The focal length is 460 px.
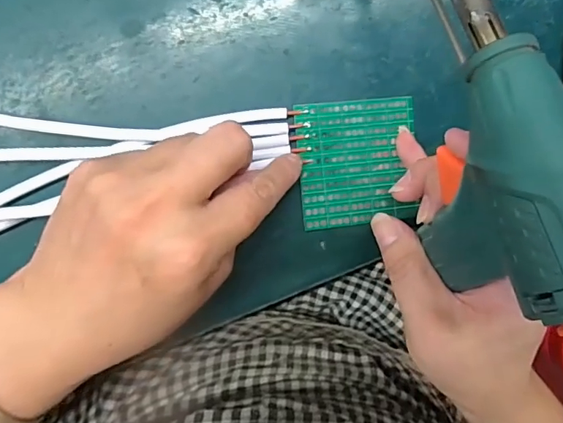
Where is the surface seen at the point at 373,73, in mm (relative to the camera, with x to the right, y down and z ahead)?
(52, -78, 244)

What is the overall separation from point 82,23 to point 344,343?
26.5cm

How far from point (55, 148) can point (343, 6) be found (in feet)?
0.563

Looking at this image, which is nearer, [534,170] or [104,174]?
[534,170]

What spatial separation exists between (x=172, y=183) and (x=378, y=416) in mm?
212

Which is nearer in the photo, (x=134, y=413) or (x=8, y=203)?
(x=8, y=203)

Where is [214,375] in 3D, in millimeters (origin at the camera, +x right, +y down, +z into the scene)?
(-39, 103, 333)

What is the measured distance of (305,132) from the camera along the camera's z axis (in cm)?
25.5

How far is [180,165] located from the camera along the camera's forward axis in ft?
0.638

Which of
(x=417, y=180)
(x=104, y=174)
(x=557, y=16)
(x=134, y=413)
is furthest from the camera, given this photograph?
(x=134, y=413)

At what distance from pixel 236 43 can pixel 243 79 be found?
0.020 metres

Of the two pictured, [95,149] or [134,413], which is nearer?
[95,149]

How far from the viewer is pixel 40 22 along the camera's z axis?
0.826ft

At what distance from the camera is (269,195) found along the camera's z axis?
220 millimetres

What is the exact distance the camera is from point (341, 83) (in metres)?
0.249

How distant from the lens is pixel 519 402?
21.9 centimetres

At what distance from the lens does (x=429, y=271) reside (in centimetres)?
21.1

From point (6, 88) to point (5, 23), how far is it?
0.033 meters

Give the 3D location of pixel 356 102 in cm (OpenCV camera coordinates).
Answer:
(4.3, -6.2, 25.0)

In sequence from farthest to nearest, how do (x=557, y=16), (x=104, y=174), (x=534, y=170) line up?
(x=557, y=16) → (x=104, y=174) → (x=534, y=170)

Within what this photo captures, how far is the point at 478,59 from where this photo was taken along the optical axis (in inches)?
5.55

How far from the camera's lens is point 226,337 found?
35.2 cm

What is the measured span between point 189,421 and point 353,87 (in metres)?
0.202
